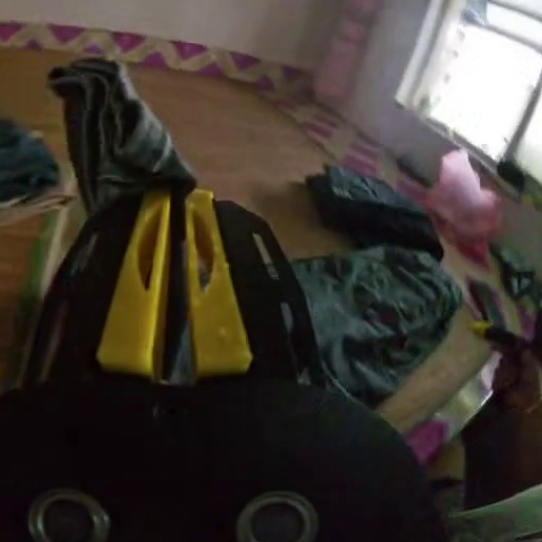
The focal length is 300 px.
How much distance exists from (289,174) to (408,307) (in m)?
0.672

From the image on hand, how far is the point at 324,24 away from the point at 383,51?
0.592m

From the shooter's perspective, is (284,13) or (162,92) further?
(284,13)

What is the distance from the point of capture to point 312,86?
7.352 ft

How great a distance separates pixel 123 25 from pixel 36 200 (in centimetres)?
183.7

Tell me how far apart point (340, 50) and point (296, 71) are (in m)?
0.453

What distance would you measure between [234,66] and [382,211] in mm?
1817

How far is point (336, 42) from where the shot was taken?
1.849m

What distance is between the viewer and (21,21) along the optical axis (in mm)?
982

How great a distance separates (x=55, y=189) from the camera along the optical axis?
488 mm

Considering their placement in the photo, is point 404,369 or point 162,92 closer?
point 404,369

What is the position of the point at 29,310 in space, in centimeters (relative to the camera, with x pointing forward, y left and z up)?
(36.8, 36.3, -8.7)

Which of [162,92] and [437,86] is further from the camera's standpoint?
[437,86]

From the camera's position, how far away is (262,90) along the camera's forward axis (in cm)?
198.6

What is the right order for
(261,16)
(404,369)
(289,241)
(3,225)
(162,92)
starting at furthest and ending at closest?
(261,16) > (162,92) > (289,241) > (404,369) > (3,225)

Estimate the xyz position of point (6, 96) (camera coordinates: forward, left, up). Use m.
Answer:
(0.702, 1.029, 0.649)

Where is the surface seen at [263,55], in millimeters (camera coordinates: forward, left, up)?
(1950, -33, 1664)

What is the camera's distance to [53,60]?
3.588 ft

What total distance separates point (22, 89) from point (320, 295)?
1379mm

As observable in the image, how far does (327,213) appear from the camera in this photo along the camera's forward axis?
96.8 cm

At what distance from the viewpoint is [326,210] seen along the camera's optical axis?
0.968 m

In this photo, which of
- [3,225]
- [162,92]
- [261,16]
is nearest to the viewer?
[3,225]

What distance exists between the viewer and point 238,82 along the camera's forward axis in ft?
6.361
